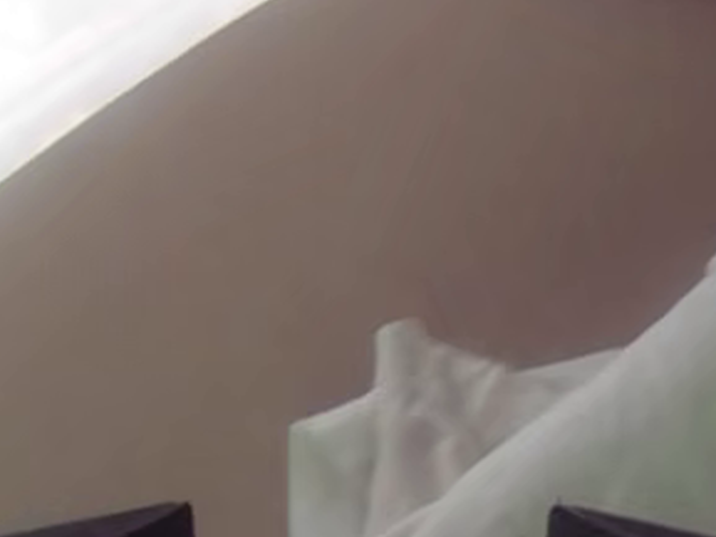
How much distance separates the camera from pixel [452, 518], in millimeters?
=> 213 millimeters, roughly.
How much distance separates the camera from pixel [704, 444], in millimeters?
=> 235 millimeters, roughly.
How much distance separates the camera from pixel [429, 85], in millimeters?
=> 506 millimeters, roughly.
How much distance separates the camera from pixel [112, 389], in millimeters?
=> 409 millimeters, roughly.
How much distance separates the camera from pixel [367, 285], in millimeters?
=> 426 millimeters, roughly.
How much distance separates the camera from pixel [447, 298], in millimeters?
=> 415 millimeters, roughly.
